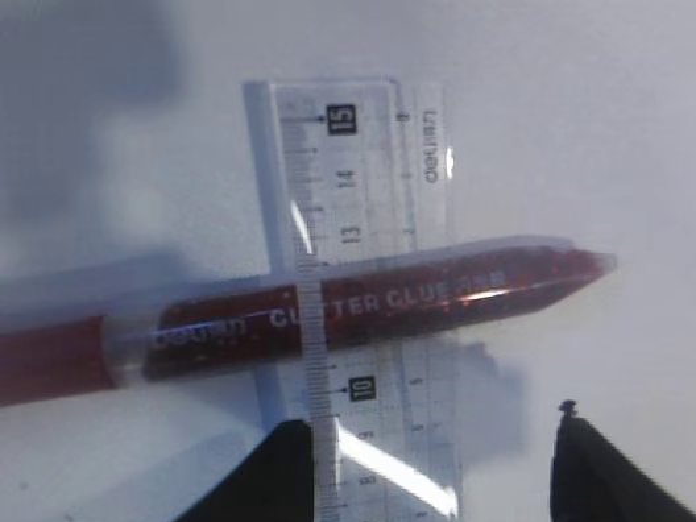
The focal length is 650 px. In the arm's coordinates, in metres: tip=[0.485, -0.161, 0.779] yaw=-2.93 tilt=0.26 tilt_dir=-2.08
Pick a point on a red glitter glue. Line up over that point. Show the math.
Red glitter glue: pixel (382, 302)
Spot straight below the gripper: (423, 439)
Error right in the picture ~ -0.009 m
Error up in the picture ~ 0.030 m
Picture right, in the arm's axes = (cos(yaw), sin(yaw)) = (cos(-2.93), sin(-2.93)) = (-0.978, -0.210)
Picture up, in the arm's axes = (-sin(yaw), cos(yaw)) = (0.210, -0.978)
Move = error right * picture right + error up * picture up = -0.009 * (-0.978, -0.210) + 0.030 * (0.210, -0.978) = (0.015, -0.027) m
New position = tip + move = (0.485, -0.161) + (0.015, -0.027) = (0.500, -0.188) m
Distance to move = sqrt(0.015**2 + (-0.027)**2) = 0.031 m
Lined up already (within 0.02 m)? 0.031 >= 0.02, so no
